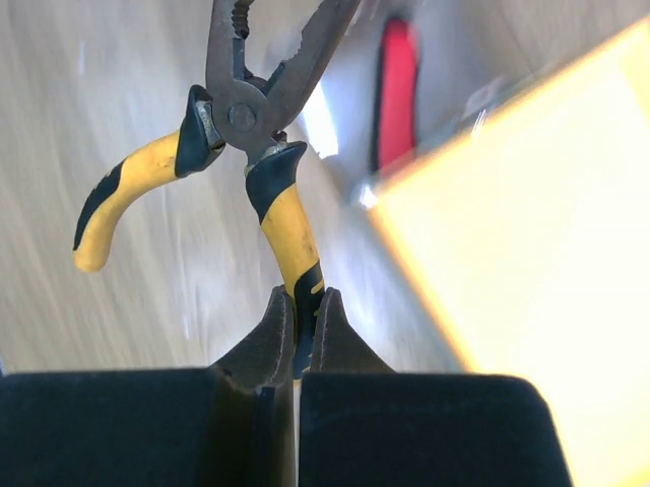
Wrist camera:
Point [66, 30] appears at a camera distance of 0.310 meters.
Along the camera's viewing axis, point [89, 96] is 0.318 meters out.
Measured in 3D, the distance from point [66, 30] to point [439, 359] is 0.417 meters.
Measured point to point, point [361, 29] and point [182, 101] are 0.157 meters apart.
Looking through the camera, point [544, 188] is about 0.202 meters away.
